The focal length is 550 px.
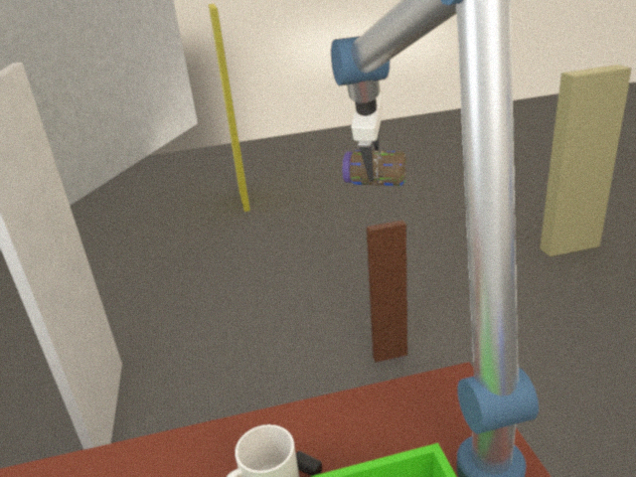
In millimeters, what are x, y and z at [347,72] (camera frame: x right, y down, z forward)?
(49, -276, 909)

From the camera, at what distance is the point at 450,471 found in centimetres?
77.7

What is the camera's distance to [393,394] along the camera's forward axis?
102.0cm

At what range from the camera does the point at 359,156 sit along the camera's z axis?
1.14 meters

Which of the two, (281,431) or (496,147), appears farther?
(281,431)

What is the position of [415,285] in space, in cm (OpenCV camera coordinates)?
(47.9, 23.1, 268.4)

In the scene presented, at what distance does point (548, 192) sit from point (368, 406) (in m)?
2.09

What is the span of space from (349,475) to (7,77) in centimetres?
148.8

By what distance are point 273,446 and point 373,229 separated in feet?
3.77

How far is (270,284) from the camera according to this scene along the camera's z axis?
280.5cm

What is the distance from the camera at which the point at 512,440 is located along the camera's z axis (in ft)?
2.60

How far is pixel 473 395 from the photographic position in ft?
2.47

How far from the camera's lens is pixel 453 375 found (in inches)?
41.34

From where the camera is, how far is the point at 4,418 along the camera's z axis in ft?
6.97

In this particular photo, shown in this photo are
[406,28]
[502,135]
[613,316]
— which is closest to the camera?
[502,135]

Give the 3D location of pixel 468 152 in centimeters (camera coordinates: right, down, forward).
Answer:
(18.2, -10.4, 66.2)

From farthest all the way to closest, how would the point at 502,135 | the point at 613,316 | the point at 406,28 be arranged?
the point at 613,316 > the point at 406,28 > the point at 502,135

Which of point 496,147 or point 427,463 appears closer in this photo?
point 496,147

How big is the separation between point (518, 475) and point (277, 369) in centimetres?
151.5

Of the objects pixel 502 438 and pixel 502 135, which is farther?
pixel 502 438

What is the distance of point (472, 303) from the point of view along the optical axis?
73.0cm

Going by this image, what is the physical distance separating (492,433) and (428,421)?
7.58 inches

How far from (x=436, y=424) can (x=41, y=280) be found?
1.19 meters
